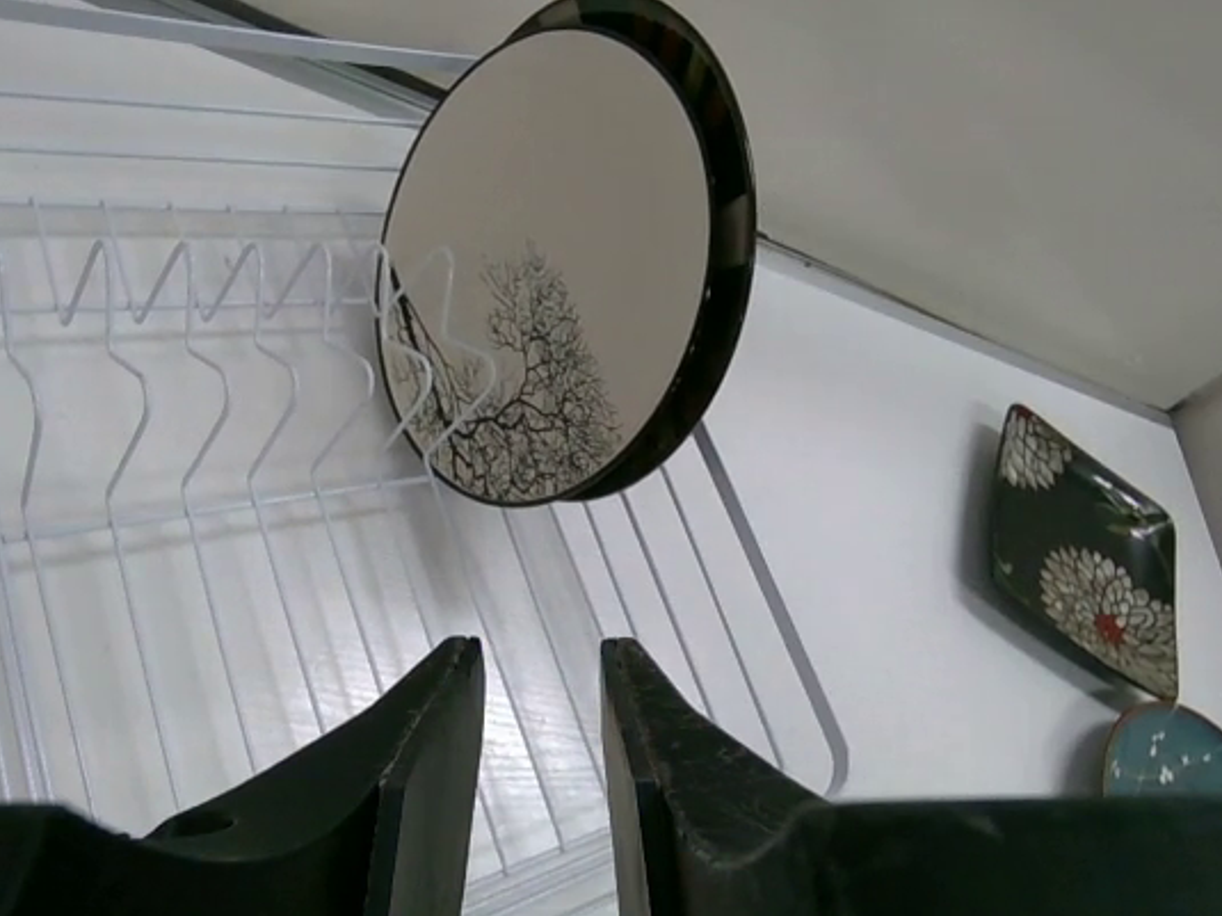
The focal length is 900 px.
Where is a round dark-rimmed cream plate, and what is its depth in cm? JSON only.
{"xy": [569, 364], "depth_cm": 39.2}
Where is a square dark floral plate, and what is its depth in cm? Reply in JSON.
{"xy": [1081, 540], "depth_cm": 69.8}
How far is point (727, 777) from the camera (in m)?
0.086
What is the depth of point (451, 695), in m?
0.116
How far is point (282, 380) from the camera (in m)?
0.458
